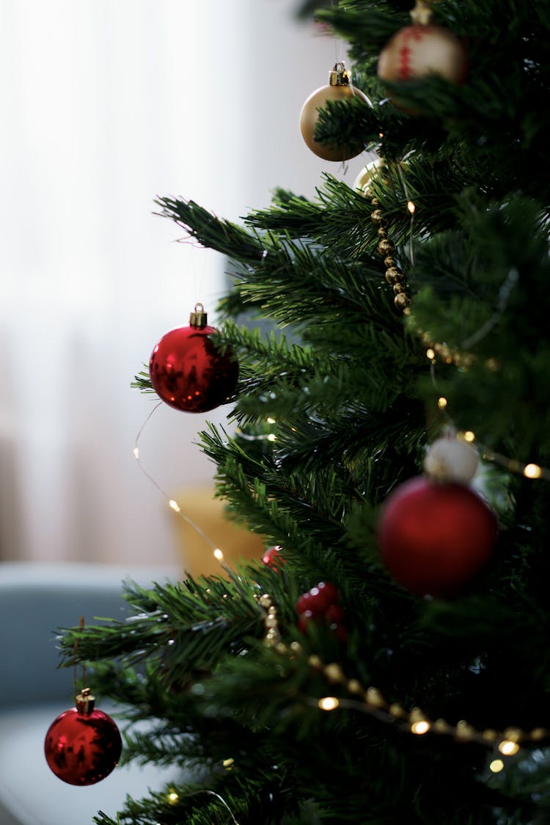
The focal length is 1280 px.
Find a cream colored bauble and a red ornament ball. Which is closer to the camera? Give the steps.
Cream colored bauble: at (317, 103), depth ≈ 90.5 cm
Red ornament ball: at (435, 536), depth ≈ 65.8 cm
Comparison: 65.8 < 90.5
Closer to the camera: red ornament ball
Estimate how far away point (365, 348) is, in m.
0.773
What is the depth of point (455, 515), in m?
0.662
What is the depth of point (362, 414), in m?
0.861
